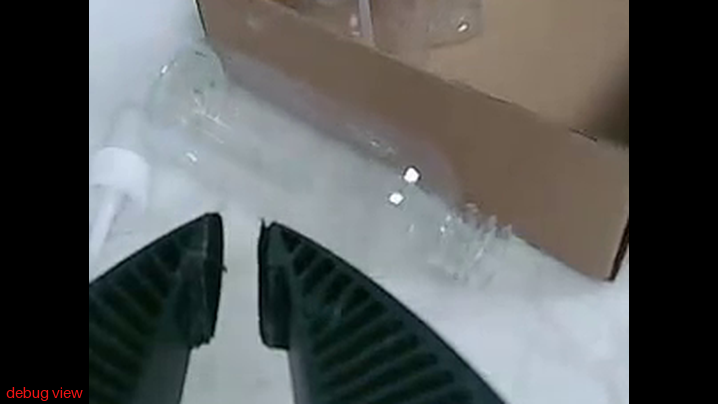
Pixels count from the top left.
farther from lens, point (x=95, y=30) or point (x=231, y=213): Point (x=95, y=30)
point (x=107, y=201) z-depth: 26.0 centimeters
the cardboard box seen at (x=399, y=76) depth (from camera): 22.0 centimeters
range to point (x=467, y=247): 24.4 centimeters
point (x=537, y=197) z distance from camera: 22.3 centimeters
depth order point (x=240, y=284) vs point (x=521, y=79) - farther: Point (x=521, y=79)
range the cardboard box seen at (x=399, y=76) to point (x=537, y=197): 4.9 centimeters
